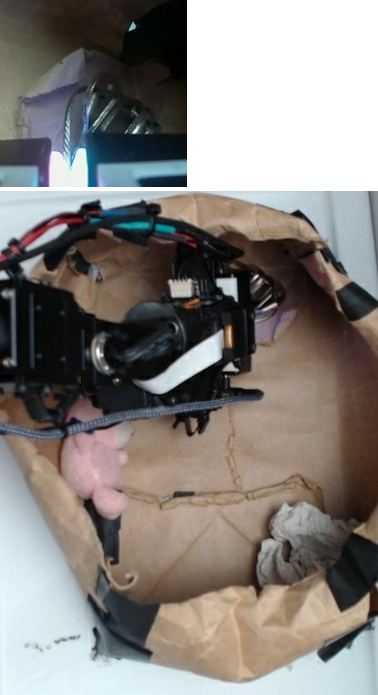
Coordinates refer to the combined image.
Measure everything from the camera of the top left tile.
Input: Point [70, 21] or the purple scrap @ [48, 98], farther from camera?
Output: Point [70, 21] is deeper.
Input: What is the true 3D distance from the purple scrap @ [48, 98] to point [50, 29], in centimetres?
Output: Roughly 3.8 cm.
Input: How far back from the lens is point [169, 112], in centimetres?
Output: That's 8.9 cm.
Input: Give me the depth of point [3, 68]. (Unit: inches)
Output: The depth is 3.1 in.
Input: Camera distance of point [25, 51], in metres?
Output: Looks like 0.085 m.
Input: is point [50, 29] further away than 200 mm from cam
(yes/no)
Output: No.
